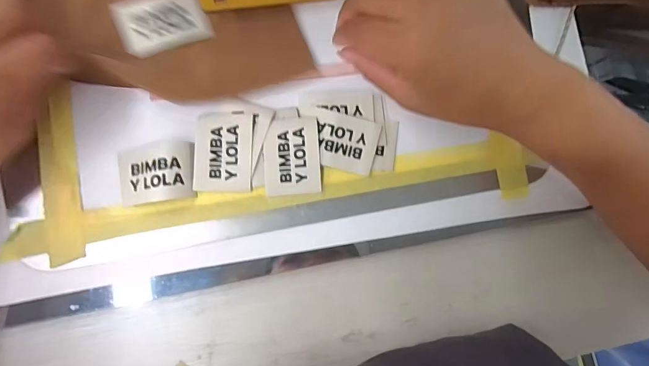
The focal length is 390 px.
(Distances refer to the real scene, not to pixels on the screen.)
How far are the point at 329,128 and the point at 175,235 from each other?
136 mm

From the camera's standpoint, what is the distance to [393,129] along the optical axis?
300 mm

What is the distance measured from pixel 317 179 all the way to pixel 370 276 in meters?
0.090

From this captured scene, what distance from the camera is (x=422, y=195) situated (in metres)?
0.302

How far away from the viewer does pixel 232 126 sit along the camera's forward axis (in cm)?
28.5

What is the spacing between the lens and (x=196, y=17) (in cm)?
29.3

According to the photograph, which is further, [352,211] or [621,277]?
[621,277]

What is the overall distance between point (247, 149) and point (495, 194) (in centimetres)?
19.7

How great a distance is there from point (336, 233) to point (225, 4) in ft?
0.628

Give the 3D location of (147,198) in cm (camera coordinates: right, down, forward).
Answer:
(-12.4, 1.0, 27.8)

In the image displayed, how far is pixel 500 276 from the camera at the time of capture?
0.320 metres

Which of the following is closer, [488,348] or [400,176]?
[488,348]

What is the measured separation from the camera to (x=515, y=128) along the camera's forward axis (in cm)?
22.6

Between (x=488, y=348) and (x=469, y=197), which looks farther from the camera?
(x=469, y=197)

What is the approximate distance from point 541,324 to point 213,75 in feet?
1.098

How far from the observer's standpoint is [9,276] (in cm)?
27.4

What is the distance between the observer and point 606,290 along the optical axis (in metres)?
0.326

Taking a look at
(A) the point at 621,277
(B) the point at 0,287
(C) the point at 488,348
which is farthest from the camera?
(A) the point at 621,277

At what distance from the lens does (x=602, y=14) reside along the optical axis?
1.262ft

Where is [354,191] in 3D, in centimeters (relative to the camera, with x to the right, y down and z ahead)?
(2.3, 0.6, 29.2)

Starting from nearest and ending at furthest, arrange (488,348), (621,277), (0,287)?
1. (488,348)
2. (0,287)
3. (621,277)

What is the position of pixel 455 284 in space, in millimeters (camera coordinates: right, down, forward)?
(107, 81, 313)

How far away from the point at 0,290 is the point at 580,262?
17.44 inches
